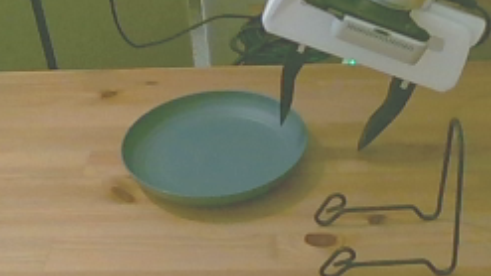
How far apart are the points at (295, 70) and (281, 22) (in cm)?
5.6
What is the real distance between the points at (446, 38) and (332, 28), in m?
0.11
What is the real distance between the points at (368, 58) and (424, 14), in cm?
6.7
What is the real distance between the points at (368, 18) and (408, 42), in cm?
4.4
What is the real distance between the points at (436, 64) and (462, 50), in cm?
2.7
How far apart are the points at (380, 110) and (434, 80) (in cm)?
6.4
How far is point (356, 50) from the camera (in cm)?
73.5
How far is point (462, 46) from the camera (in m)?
0.72
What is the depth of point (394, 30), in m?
0.72
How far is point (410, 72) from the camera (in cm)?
74.2
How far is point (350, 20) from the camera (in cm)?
72.0
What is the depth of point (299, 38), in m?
0.73
